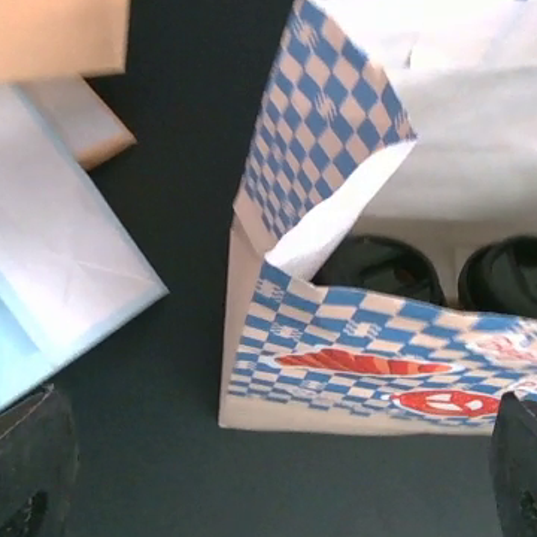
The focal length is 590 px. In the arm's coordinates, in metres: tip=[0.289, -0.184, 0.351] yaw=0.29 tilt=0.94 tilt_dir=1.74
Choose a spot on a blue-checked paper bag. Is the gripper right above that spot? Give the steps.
Blue-checked paper bag: at (530, 99)
Spot straight below the gripper: (209, 507)
Offset right in the picture: about 0.156 m
Offset up in the picture: about 0.199 m
Picture right, in the arm's axes = (cos(yaw), sin(yaw)) = (cos(0.29), sin(0.29)) = (0.958, 0.286)
Picture up, in the arm's axes = (-sin(yaw), cos(yaw)) = (-0.286, 0.958)
Move = offset right * picture right + offset up * picture up = 0.156 * (0.958, 0.286) + 0.199 * (-0.286, 0.958) = (0.093, 0.235) m
Goal = tip + move = (0.289, -0.184) + (0.093, 0.235) = (0.382, 0.051) m
Distance to move = sqrt(0.093^2 + 0.235^2) = 0.253 m
Lined up (within 0.02 m)? 0.253 >= 0.02, so no
